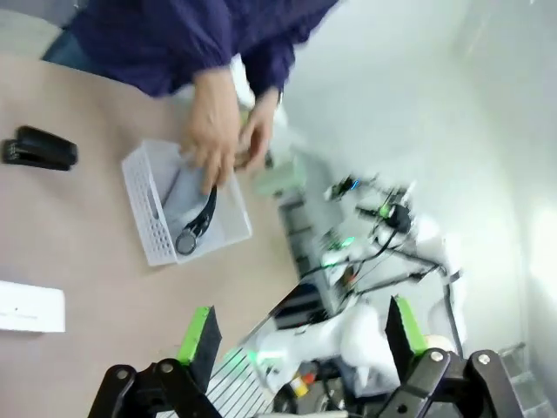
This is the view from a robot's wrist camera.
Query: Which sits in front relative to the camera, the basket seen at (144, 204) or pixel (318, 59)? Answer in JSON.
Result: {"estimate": "basket seen at (144, 204)"}
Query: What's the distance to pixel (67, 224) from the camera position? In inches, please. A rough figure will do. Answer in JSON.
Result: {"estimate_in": 15}
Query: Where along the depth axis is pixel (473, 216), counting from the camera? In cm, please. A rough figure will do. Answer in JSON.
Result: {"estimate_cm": 348}
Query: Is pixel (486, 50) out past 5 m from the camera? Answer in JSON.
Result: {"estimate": false}
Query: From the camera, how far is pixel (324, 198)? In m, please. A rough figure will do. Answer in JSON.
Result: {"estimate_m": 2.70}
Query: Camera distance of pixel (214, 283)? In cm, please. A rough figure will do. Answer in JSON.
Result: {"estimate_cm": 68}
